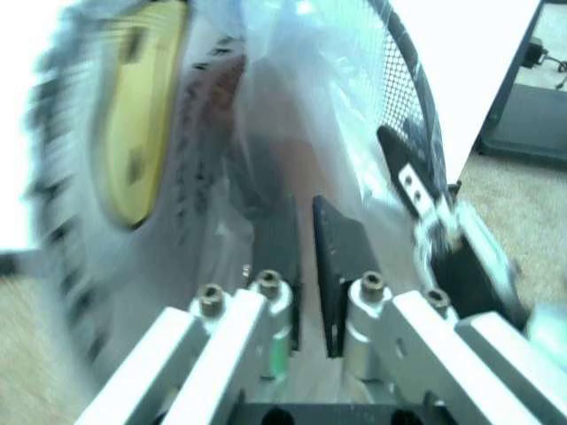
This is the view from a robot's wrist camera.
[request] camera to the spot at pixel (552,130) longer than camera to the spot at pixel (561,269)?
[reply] Yes.
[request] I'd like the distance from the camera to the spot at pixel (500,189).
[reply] The spot at pixel (500,189) sits about 82.1 cm away.
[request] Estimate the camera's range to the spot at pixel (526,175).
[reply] Depth: 87.4 cm.
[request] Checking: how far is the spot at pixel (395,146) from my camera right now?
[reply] Somewhere near 19.6 cm.
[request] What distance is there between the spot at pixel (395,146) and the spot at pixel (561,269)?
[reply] They're about 74.7 cm apart.
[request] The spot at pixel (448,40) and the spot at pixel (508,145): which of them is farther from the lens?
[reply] The spot at pixel (508,145) is further away.
